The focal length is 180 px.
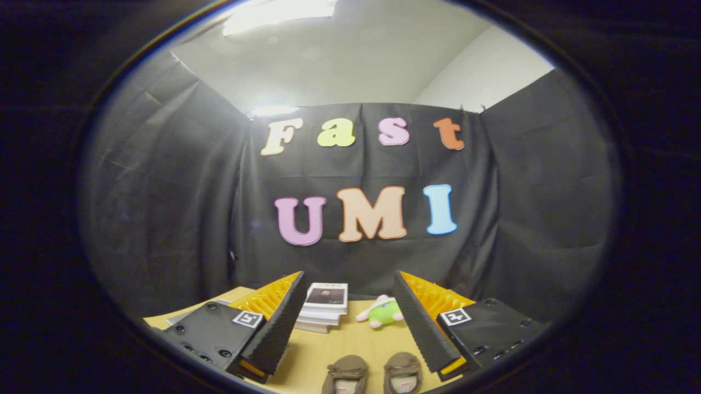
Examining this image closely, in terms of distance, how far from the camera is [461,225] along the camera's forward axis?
93.7cm

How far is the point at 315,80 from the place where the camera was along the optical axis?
2.17 meters

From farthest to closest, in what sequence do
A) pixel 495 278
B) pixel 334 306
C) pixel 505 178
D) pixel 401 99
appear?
pixel 401 99
pixel 505 178
pixel 495 278
pixel 334 306

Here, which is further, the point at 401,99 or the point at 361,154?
the point at 401,99

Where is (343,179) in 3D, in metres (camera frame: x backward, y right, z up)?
(-1.083, -0.072, 0.170)

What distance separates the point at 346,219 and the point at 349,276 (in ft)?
1.26

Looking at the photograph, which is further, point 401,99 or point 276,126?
point 401,99

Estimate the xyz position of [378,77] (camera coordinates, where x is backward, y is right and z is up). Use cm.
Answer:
(-224.3, 39.5, 241.1)

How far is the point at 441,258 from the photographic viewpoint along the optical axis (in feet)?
2.93

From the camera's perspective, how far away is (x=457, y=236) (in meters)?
0.92

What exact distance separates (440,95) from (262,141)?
2.57 meters

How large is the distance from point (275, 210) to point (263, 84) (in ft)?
8.45

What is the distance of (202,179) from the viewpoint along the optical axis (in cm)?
77.7

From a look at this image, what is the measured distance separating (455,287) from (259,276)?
4.002ft

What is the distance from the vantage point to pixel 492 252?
0.88 meters

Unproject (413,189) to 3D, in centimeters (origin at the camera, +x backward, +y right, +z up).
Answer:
(-104.4, 35.6, 10.1)

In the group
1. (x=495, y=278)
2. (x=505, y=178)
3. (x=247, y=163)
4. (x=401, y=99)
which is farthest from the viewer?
(x=401, y=99)

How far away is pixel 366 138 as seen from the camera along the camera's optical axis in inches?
45.57

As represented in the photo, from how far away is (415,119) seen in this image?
1184mm

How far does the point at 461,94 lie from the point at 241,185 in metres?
2.57

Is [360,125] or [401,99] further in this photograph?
[401,99]

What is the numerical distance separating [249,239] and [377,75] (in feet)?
10.21

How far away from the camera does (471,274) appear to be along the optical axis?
0.85m
